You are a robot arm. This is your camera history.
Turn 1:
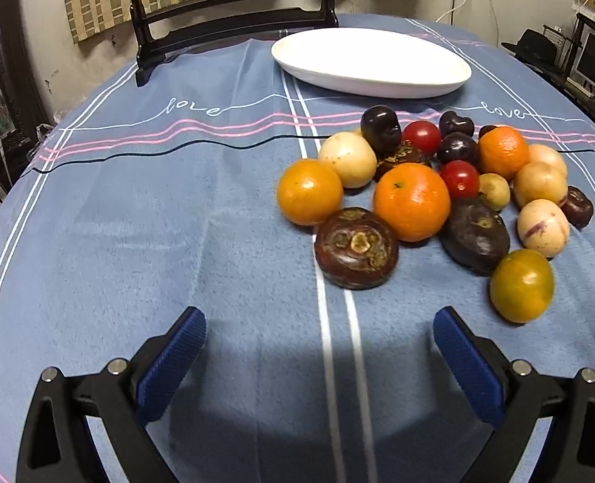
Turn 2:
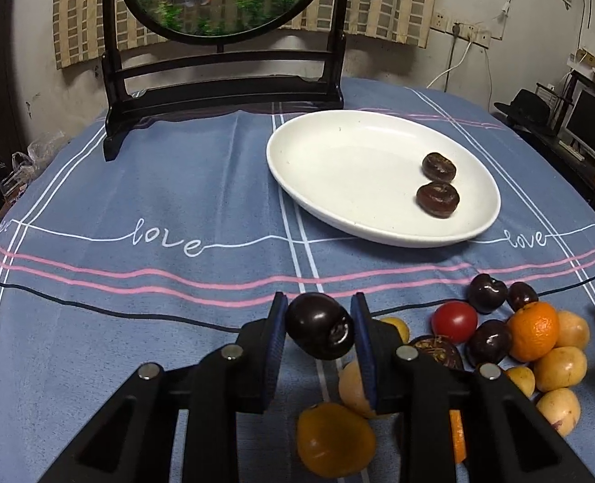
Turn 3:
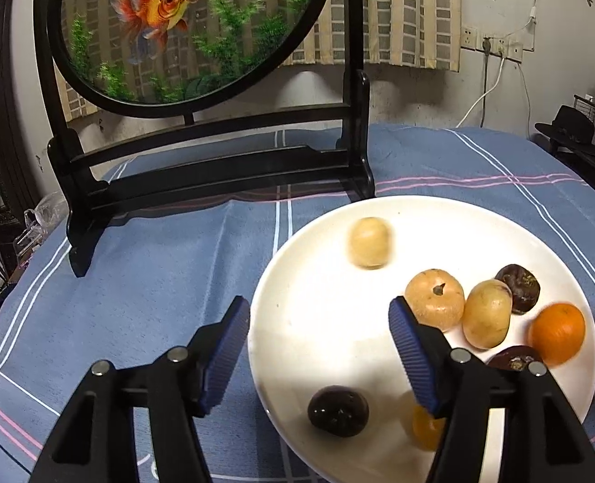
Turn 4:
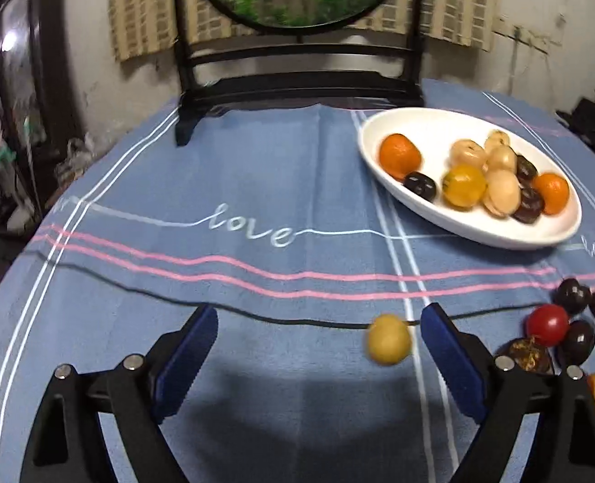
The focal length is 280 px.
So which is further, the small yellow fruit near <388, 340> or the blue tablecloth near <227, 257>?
blue tablecloth
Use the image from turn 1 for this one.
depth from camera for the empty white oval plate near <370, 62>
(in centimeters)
31
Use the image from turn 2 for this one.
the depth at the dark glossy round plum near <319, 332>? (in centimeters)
11
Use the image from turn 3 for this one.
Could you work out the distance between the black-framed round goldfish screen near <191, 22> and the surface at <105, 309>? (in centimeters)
27
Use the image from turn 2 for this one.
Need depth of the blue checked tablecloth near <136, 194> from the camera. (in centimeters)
25
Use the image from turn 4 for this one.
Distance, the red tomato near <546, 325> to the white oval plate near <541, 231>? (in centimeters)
12
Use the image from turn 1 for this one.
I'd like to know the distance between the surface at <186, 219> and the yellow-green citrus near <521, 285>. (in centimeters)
19
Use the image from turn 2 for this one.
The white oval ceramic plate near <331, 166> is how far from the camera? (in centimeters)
30
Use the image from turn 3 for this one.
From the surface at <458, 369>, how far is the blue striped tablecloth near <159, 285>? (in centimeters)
23
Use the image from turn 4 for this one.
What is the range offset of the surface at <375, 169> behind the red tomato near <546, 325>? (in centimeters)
10
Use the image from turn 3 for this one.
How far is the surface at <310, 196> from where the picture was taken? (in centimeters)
32
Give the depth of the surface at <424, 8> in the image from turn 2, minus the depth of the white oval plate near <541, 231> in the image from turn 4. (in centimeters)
44
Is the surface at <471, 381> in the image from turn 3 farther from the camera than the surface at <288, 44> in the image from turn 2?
nope
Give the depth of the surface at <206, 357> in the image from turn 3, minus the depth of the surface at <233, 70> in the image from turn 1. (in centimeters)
-23
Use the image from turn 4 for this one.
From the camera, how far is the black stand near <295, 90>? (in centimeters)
37
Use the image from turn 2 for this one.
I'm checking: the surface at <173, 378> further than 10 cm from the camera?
nope
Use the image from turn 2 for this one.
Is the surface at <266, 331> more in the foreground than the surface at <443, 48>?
yep
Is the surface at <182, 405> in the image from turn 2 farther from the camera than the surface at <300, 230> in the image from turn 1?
nope
